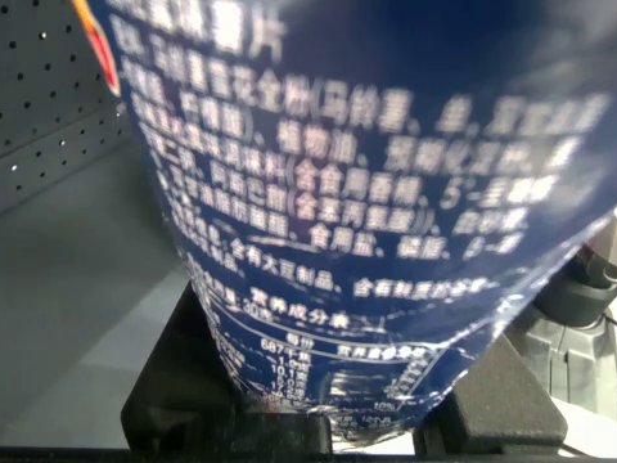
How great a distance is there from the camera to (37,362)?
0.265 meters

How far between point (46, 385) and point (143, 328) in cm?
7.1

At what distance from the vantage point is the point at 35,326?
28.0cm

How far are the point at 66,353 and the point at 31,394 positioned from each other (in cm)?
3.2

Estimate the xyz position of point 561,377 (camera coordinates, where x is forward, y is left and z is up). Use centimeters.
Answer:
(41.1, -23.7, -13.7)

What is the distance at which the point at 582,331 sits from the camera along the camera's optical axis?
456mm

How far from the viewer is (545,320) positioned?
1.486 feet

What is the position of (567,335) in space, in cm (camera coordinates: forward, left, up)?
(44.8, -26.4, -10.6)

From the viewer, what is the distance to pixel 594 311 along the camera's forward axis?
44.1 centimetres

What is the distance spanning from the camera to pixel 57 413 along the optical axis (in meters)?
0.249

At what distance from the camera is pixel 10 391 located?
9.76 inches

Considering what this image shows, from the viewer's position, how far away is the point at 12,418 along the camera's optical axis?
0.239 metres

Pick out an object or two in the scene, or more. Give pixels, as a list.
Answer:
- can (387,193)
